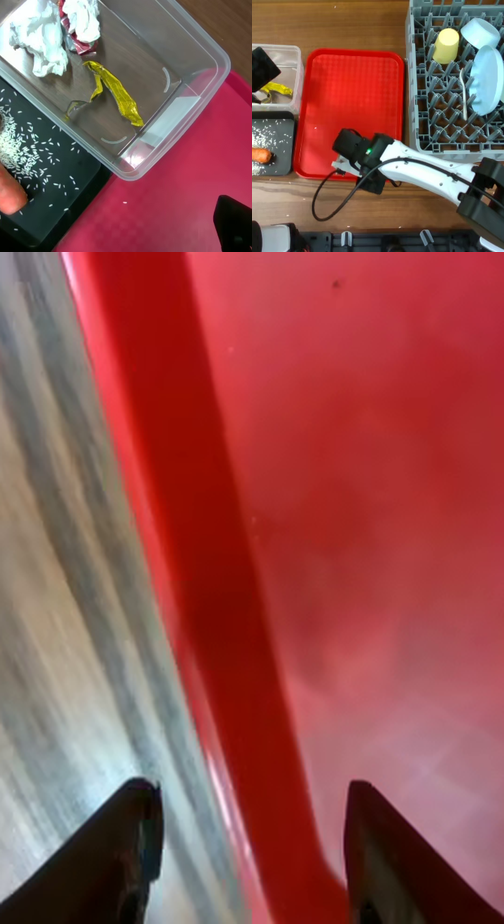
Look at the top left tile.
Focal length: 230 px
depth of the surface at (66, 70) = 11.9 inches
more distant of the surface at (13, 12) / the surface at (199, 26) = The surface at (13, 12)
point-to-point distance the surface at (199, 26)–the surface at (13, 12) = 9.9 inches
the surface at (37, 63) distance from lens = 11.8 inches
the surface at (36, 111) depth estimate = 12.6 inches
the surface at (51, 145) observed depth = 12.7 inches
